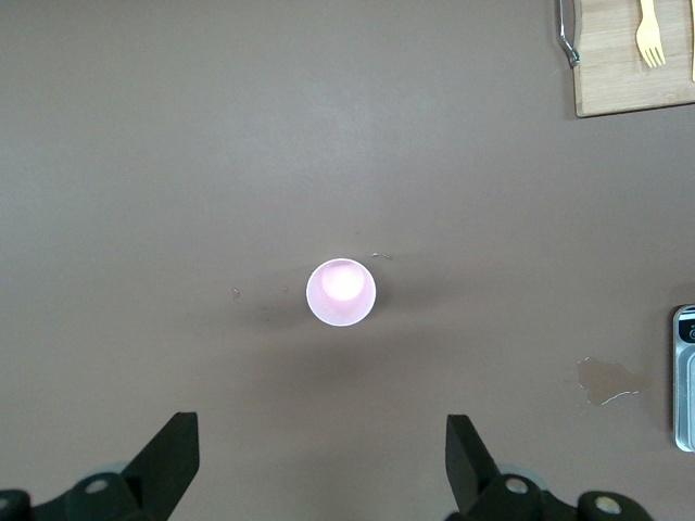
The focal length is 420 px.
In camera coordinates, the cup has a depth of 54 cm.
